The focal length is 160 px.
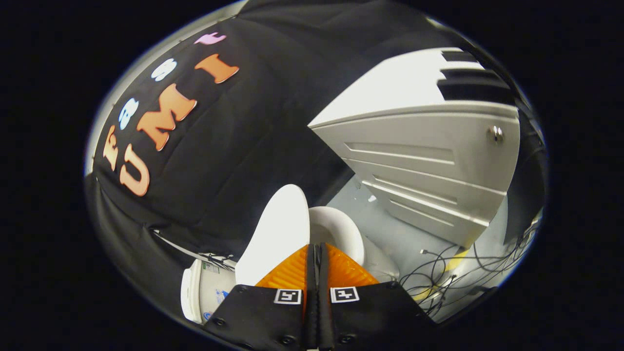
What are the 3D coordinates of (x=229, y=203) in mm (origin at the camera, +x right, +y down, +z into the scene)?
(-590, 163, 960)

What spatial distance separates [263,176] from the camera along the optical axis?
0.97 meters

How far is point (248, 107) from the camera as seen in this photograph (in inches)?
29.74

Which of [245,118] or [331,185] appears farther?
[331,185]

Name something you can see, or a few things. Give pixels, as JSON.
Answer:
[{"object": "smooth white oval toilet lid", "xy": [278, 229]}, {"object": "white rounded ceramic toilet bowl", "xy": [341, 229]}, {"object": "small round metal knob", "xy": [495, 133]}, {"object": "light grey floor", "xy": [390, 234]}, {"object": "white toilet tank", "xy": [207, 290]}]

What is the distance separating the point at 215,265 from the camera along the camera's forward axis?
1075 millimetres

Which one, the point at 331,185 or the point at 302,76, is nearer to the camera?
the point at 302,76

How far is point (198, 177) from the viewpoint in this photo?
799mm

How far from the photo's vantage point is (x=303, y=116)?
896mm

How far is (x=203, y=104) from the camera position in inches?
24.76

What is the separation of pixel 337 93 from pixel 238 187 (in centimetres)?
94.9

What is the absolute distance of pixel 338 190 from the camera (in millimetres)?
1245

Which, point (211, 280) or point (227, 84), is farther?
point (211, 280)

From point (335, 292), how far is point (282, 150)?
0.95 meters

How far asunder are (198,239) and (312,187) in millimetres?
1113

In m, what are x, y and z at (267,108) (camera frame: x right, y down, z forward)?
(-0.286, -0.482, 0.799)

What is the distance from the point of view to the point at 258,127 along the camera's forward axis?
0.83 meters

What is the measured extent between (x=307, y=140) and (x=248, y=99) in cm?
47.0
